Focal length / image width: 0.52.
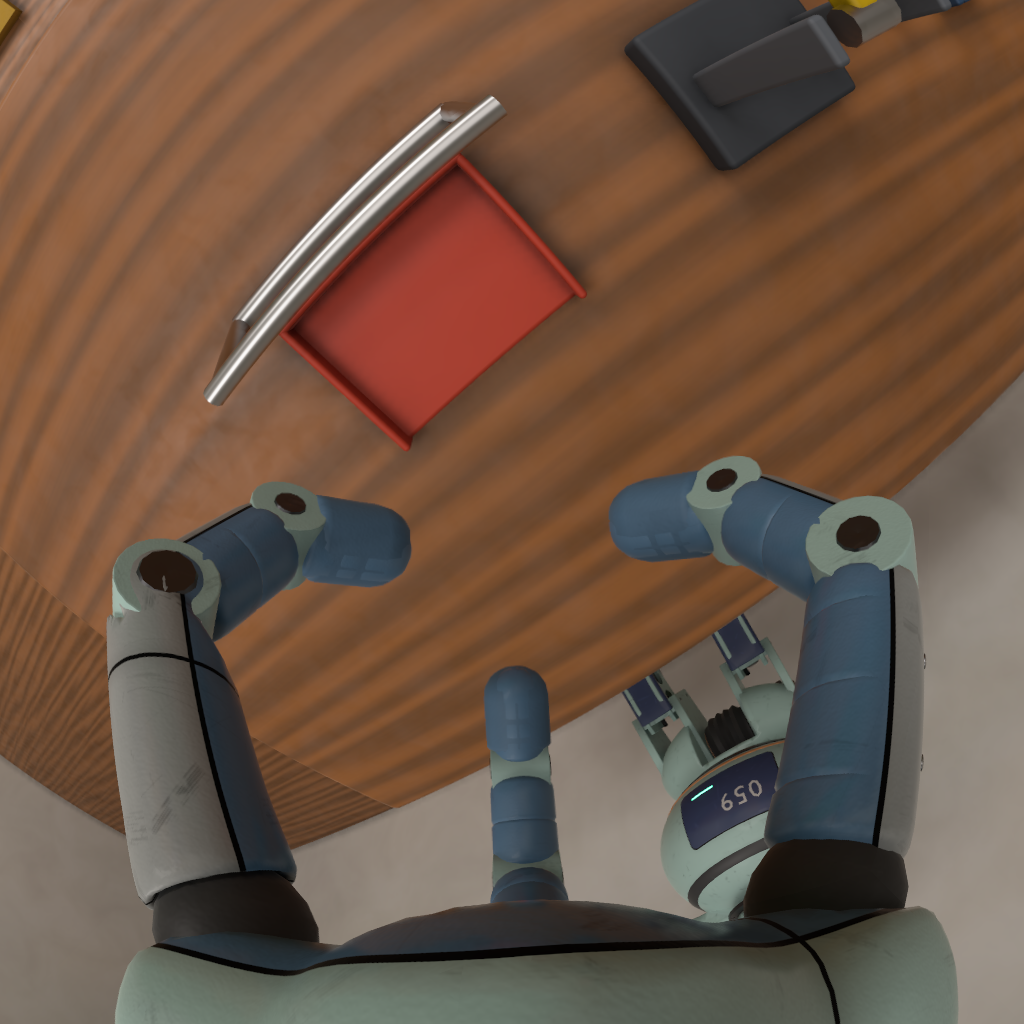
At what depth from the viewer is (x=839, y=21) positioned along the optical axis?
13.4cm

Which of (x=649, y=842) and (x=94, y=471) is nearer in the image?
(x=94, y=471)

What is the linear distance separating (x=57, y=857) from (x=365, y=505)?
378.0cm

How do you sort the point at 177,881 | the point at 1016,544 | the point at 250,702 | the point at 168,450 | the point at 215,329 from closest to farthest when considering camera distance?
the point at 177,881, the point at 215,329, the point at 168,450, the point at 250,702, the point at 1016,544

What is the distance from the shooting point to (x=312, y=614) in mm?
460

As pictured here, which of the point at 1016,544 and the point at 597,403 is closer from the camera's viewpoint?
the point at 597,403

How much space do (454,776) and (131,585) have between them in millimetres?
643

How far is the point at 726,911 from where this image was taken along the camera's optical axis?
0.55m

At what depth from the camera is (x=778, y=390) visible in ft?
1.25

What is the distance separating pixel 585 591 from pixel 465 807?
1.66 m

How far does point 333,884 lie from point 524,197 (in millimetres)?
2588

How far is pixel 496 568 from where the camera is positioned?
447 millimetres

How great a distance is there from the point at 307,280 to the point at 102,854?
3801 mm

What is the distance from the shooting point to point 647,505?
107mm

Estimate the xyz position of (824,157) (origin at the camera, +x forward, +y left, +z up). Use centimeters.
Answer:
(28.2, -23.0, 26.1)

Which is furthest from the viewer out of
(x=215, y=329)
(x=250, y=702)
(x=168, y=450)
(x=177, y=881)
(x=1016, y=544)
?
(x=1016, y=544)

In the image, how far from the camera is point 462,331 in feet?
1.10

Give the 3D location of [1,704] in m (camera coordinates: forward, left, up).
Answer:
(1.642, 2.545, -0.960)

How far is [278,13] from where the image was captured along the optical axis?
211 mm

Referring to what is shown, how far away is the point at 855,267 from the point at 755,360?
12.1 centimetres

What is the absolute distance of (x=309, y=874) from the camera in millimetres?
2036

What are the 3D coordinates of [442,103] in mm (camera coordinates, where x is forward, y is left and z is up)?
(262, 43, 256)

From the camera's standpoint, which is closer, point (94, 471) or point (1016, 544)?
point (94, 471)
